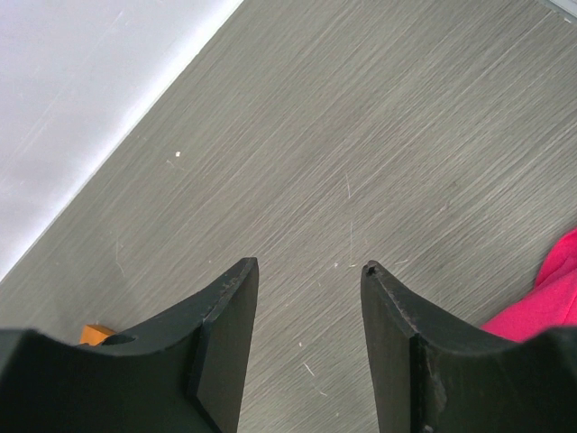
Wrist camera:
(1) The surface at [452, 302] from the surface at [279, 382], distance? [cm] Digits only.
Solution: 18.9
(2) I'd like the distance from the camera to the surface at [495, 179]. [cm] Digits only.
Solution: 32.3
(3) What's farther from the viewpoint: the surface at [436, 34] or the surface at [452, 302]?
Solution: surface at [436, 34]
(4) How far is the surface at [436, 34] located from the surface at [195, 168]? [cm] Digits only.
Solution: 32.3
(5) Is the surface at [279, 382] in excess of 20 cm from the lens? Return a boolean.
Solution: True
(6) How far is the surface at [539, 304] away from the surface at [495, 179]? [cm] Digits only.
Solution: 11.7
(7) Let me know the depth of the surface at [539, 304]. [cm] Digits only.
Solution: 25.0
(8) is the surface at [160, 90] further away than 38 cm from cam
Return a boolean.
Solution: True
